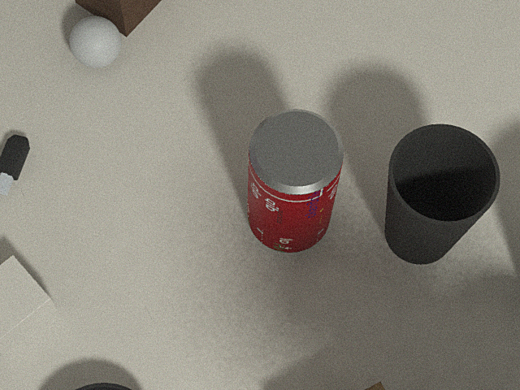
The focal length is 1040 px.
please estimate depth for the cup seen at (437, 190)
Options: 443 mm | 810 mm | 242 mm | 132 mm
810 mm

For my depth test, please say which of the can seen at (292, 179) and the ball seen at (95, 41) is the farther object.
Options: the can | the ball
the ball

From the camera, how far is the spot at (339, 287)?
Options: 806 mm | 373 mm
806 mm

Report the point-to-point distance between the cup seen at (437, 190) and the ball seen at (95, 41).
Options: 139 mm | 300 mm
300 mm

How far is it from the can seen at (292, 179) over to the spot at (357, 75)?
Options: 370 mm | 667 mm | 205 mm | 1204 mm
205 mm

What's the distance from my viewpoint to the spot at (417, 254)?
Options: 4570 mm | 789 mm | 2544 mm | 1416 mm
789 mm

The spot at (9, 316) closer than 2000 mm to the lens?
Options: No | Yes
Yes

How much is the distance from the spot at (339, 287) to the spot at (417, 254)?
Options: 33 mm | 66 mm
66 mm

